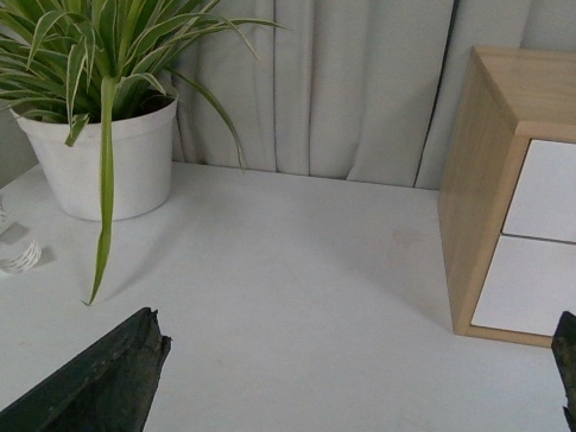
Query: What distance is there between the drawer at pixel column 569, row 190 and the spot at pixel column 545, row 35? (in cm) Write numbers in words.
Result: Thirty centimetres
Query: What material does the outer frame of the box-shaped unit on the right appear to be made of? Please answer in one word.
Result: Wood
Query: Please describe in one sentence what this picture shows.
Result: A white tabletop in front of a pale grey curtain holds a potted plant on the left and a wooden unit with white fronts on the right, with dark gripper tips visible at the lower edges.
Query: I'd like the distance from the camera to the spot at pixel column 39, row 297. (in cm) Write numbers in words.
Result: Forty-eight centimetres
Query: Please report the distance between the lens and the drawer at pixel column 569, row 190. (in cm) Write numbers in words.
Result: Thirty-four centimetres
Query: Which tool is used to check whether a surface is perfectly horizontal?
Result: A spirit level
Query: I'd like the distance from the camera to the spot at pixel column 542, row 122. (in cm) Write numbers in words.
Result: Thirty-three centimetres
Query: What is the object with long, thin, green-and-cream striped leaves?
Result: A potted spider plant
